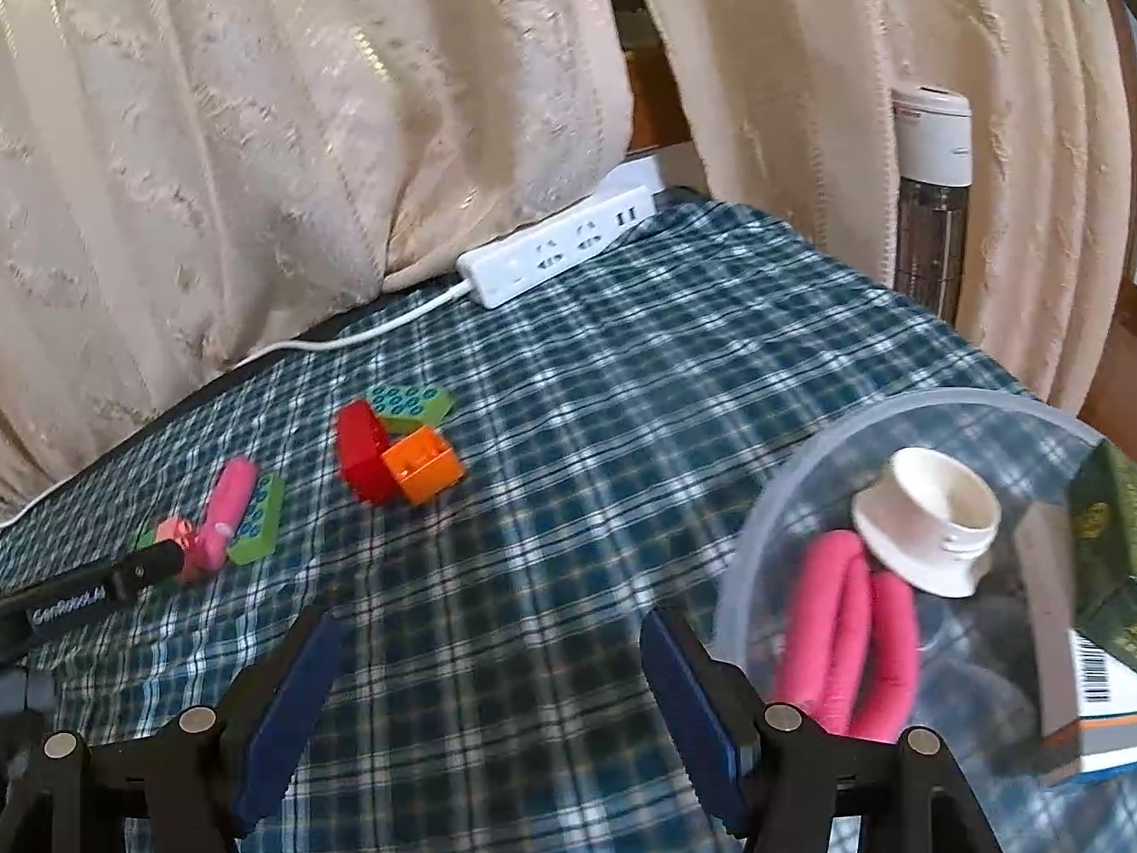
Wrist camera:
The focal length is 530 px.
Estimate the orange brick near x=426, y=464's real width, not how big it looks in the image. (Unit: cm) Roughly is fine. It measures about 3 centimetres.
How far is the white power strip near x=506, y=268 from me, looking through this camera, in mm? I'd say 395 millimetres.
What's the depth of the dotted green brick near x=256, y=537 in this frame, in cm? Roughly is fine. About 28 centimetres from the camera.
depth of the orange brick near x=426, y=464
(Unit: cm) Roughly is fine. 26 centimetres or so.
